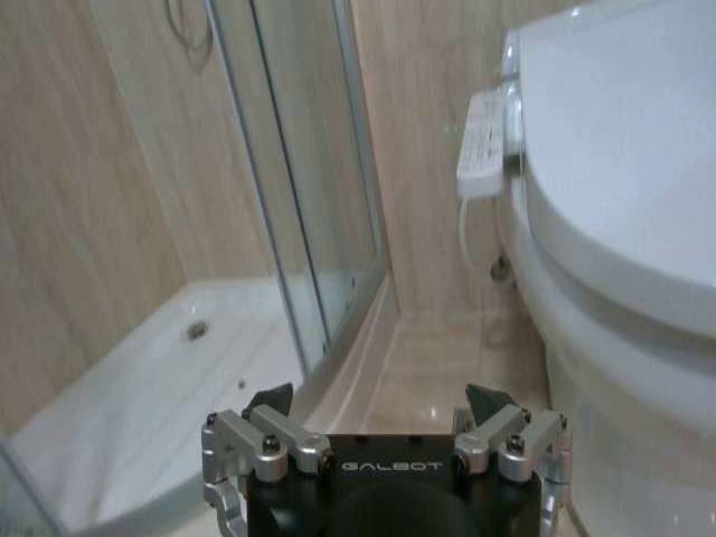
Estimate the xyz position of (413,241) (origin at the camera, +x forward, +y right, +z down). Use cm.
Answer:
(97.4, 14.0, -6.8)

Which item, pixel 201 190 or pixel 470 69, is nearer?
pixel 470 69

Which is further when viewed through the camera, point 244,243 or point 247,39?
point 244,243

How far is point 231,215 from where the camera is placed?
113.5 cm

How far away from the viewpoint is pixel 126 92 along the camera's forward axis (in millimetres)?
1099

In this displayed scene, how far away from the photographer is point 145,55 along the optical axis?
40.75 inches

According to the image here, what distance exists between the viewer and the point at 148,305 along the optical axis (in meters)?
1.273

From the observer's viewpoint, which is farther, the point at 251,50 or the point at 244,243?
the point at 244,243

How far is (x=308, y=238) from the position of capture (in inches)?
30.15

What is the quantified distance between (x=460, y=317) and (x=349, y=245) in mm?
421

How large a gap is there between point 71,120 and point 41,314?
0.427 metres

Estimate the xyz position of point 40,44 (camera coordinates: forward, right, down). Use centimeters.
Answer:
(99.1, -87.4, -47.2)

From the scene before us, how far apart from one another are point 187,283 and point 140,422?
0.458 m

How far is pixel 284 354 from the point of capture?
1.053 meters

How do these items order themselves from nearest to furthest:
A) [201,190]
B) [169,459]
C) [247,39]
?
[247,39]
[169,459]
[201,190]

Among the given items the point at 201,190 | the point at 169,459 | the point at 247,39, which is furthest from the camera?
the point at 201,190

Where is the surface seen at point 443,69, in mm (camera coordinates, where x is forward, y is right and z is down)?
(804, 183, -341)

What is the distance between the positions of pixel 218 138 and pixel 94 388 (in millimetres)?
659

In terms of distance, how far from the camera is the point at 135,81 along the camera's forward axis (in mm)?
1077

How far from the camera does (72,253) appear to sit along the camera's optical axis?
1.059 metres

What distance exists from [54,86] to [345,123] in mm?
837

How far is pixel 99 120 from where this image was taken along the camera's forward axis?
112.6cm

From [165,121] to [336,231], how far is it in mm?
634
